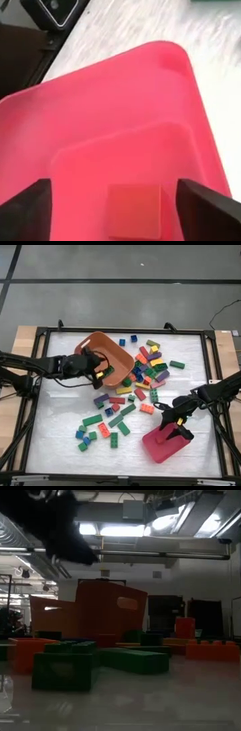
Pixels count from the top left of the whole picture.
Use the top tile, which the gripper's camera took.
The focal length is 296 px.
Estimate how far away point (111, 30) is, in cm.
27.6
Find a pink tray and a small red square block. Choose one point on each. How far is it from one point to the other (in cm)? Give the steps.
Pink tray: at (95, 115), depth ~ 20.5 cm
Small red square block: at (136, 211), depth ~ 15.8 cm
Difference across the image ~ 5.9 cm
Depth difference = 20.5 - 15.8 = 4.7 cm
Straight-line distance = sqrt(difference across the image**2 + depth difference**2) = sqrt(5.9**2 + 4.7**2) = 7.5 cm
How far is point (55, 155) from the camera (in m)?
0.23
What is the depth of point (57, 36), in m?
0.29
